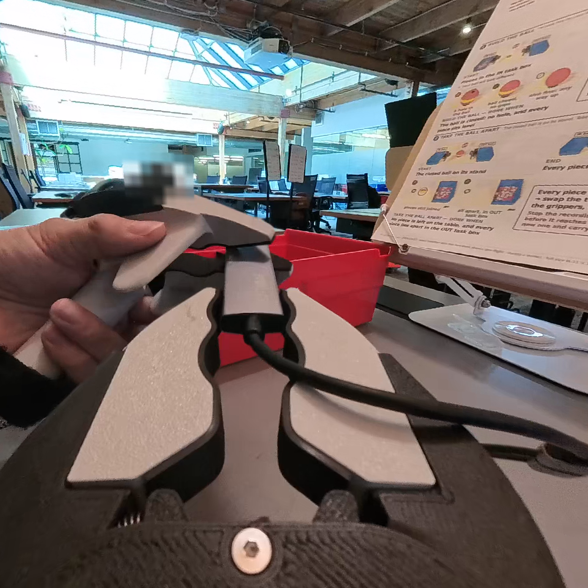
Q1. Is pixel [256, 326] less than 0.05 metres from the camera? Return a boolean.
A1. False

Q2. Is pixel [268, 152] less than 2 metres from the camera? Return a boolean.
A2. False

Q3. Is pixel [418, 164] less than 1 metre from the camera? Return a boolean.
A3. True

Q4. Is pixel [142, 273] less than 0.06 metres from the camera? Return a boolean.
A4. False

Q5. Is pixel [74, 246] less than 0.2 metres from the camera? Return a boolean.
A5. True

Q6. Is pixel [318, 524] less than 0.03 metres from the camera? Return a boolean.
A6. False

